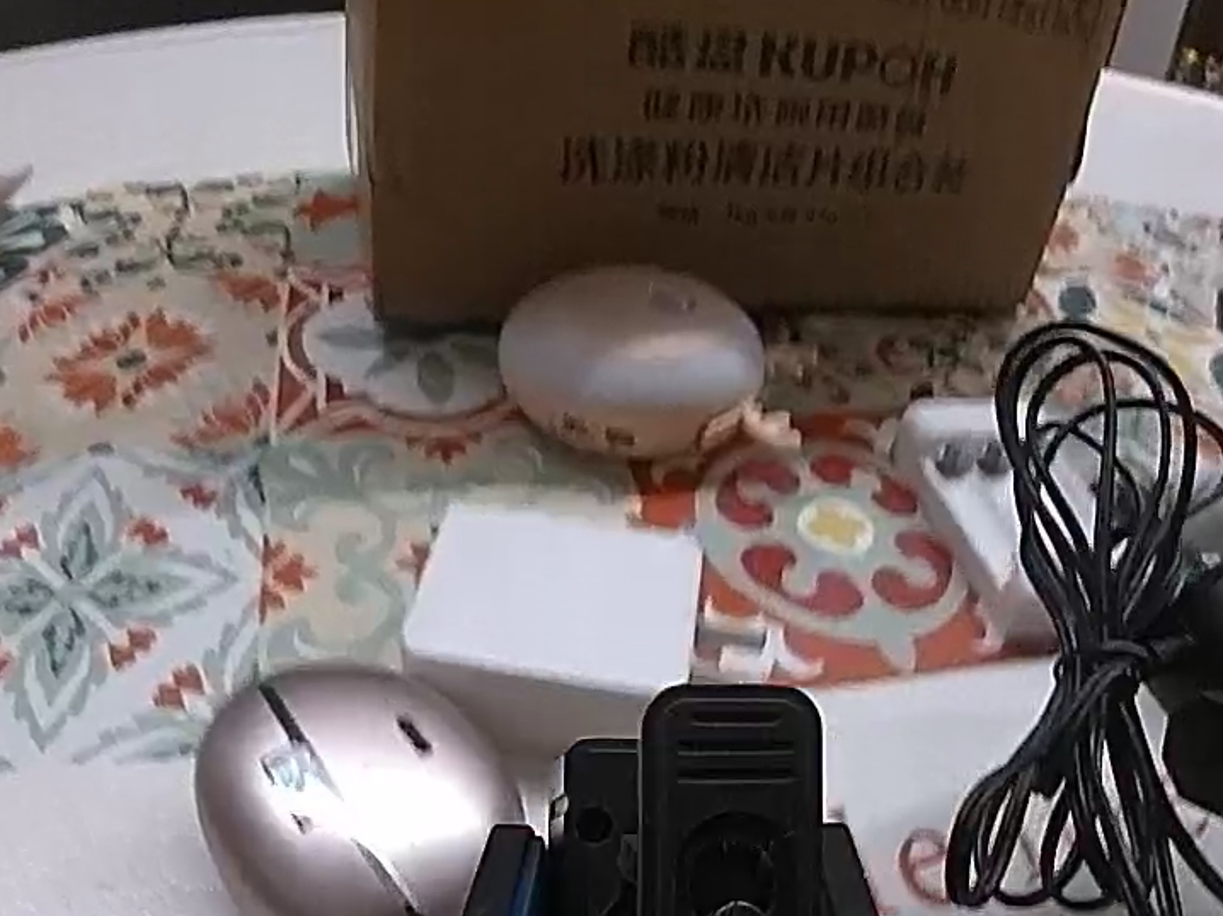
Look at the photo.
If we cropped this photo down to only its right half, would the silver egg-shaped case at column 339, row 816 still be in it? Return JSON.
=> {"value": "no"}
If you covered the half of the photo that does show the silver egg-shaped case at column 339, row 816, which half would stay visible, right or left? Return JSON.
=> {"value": "right"}
